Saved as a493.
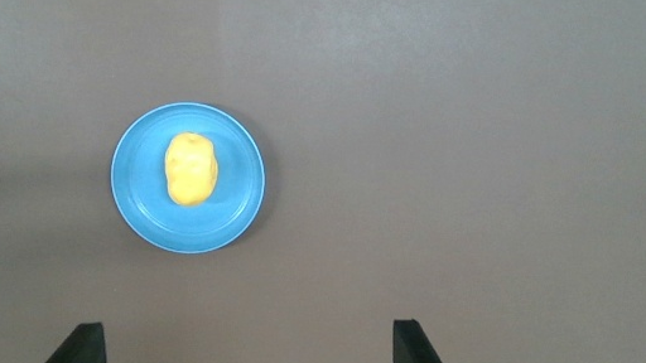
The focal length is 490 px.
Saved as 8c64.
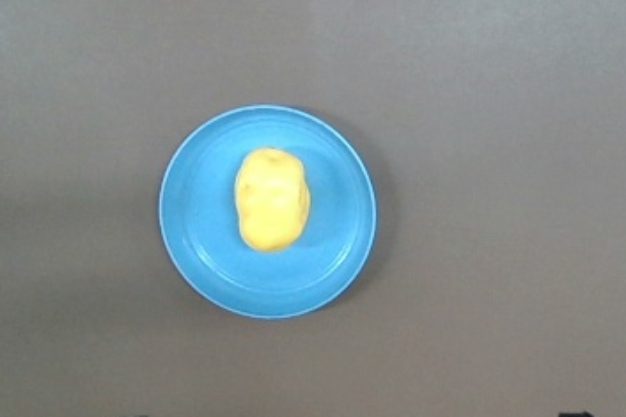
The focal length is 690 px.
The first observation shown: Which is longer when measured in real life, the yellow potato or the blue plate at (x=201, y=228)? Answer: The blue plate.
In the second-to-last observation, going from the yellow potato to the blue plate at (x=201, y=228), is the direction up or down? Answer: Down.
